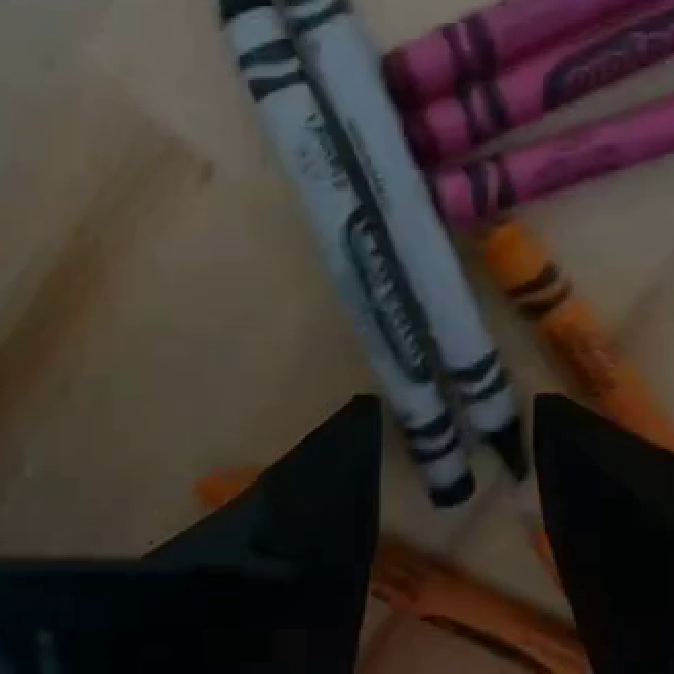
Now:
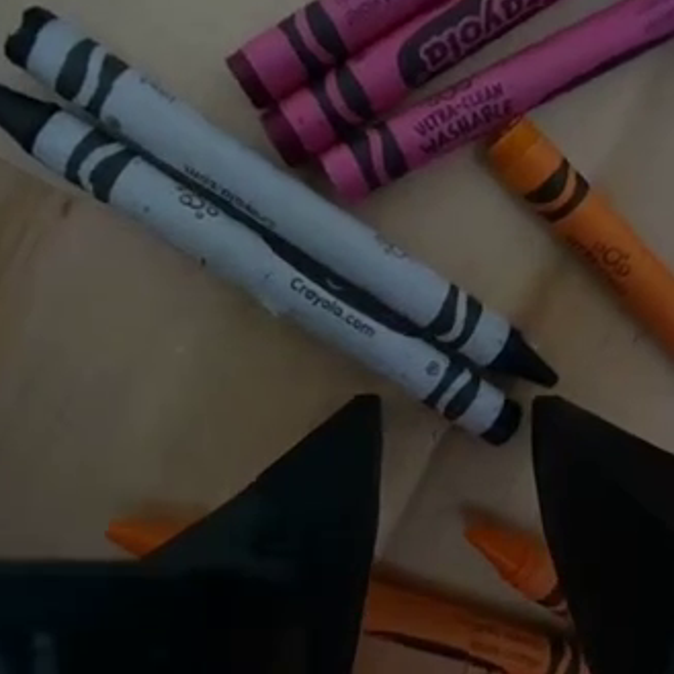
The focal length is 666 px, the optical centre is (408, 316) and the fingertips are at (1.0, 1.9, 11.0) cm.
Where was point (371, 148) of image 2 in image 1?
[487, 176]
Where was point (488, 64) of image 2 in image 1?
[616, 110]
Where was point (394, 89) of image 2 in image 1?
[534, 109]
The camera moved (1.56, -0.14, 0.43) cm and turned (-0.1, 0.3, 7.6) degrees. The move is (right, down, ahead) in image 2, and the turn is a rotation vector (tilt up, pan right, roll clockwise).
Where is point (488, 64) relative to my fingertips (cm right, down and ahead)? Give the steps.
Match in image 1: (616, 110)
Lens distortion: small
Corrected for the turn = (616, 110) rotated by (0.1, -0.3, -7.6) degrees = (583, 84)
Disparity in x = 583 - 488 = 95 px
Pixels from centre = 583 - 408 = 175 px
Depth = (focal length * move right - pixels from centre * move ahead) / disparity = (666 * 1.56 - 175 * 0.43) / 95 = (1038.96 - 75.25) / 95 = 963.71 / 95 = 10.1 cm
Right of the camera = (x - centre x) * depth / focal length = (488 - 408) * 10.1 / 666 = 1.2 cm
Down from the camera = (y - centre y) * depth / focal length = (64 - 316) * 10.1 / 666 = -3.8 cm
Offset = (right, down, depth) - fingertips = (1.2, -3.8, 10.1) - (1.0, 1.9, 11.0) = (0.2, -5.7, -0.9) cm
Between the fingers? no
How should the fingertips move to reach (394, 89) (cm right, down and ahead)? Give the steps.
Match in image 1: (534, 109)
Lens distortion: small
Corrected for the turn = (534, 109) rotated by (0.1, -0.3, -7.6) degrees = (502, 93)
Disparity in x = 502 - 394 = 108 px
Pixels from centre = 502 - 408 = 94 px
Depth = (focal length * move right - pixels from centre * move ahead) / disparity = (666 * 1.56 - 94 * 0.43) / 108 = (1038.96 - 40.42) / 108 = 998.54 / 108 = 9.2 cm
Right of the camera = (x - centre x) * depth / focal length = (394 - 408) * 9.2 / 666 = -0.2 cm
Down from the camera = (y - centre y) * depth / focal length = (89 - 316) * 9.2 / 666 = -3.1 cm
Offset = (right, down, depth) - fingertips = (-0.2, -3.1, 9.2) - (1.0, 1.9, 11.0) = (-1.2, -5.0, -1.8) cm
Between the fingers? no
